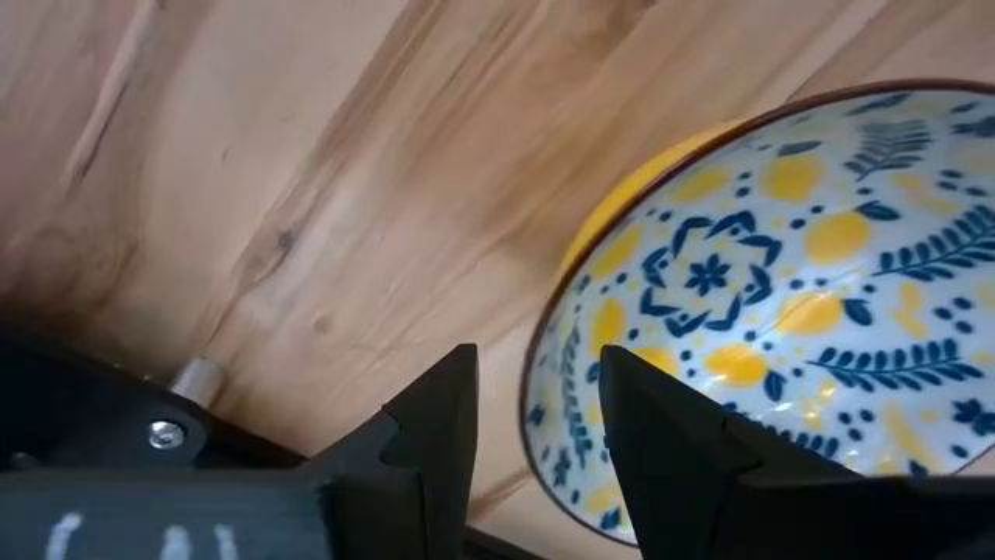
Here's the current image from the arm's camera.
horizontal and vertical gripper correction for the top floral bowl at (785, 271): right: 6.6 cm, up: 1.3 cm
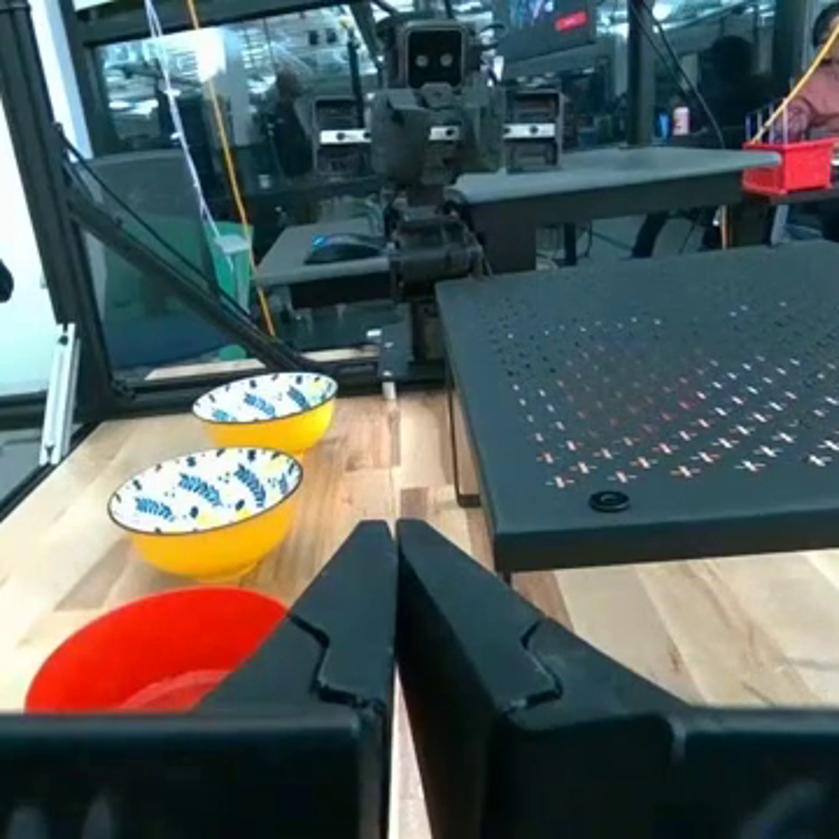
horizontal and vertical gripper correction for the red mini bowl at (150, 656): left: 9.9 cm, down: 18.5 cm
